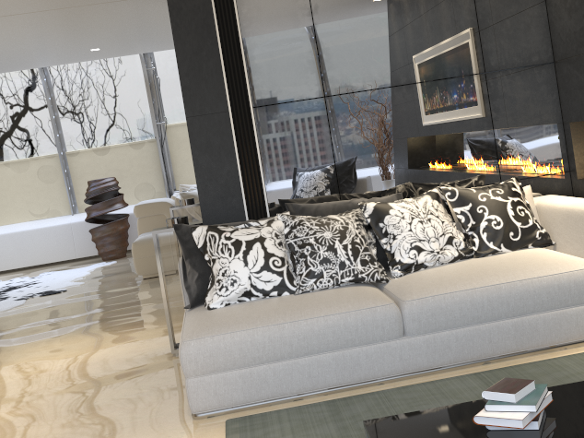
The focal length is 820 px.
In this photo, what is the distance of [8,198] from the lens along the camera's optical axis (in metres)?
13.1

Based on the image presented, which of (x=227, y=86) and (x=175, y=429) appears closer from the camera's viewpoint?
(x=175, y=429)

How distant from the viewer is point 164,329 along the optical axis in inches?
260

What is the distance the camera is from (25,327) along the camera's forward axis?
25.4ft

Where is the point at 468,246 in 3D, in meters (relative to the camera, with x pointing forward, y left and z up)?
(5.01, -1.08, -0.17)

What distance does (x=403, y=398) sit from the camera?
3.99 meters

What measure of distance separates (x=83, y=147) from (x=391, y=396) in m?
10.0

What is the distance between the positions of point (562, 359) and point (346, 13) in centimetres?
268

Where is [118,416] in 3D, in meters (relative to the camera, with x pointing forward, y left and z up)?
(4.51, 0.94, -1.06)

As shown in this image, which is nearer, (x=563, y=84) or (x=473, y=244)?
(x=473, y=244)

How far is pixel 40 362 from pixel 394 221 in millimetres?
2951

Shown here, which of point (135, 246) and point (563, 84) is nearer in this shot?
point (563, 84)

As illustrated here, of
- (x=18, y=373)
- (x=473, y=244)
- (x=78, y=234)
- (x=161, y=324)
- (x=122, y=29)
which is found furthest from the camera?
(x=78, y=234)

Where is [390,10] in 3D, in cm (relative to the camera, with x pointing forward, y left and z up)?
(553, -67, 143)

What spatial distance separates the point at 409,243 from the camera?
4839mm

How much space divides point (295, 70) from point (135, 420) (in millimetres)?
2487

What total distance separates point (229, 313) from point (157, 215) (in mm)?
6263

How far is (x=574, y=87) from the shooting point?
5439 millimetres

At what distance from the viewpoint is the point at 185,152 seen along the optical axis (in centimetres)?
1327

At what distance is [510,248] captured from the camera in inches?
195

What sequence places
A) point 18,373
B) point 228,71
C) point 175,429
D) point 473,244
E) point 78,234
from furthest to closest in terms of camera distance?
1. point 78,234
2. point 18,373
3. point 228,71
4. point 473,244
5. point 175,429

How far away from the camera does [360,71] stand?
5541 millimetres

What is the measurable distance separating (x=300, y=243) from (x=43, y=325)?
3.80 meters
